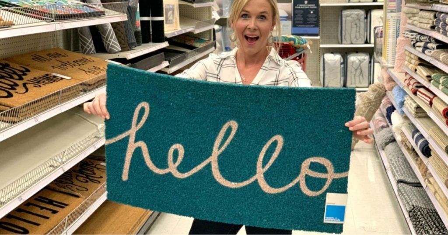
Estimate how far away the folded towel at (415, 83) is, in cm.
376.3
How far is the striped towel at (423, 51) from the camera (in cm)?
342.2
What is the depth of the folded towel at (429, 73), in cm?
346.9
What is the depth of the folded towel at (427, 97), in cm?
337.9
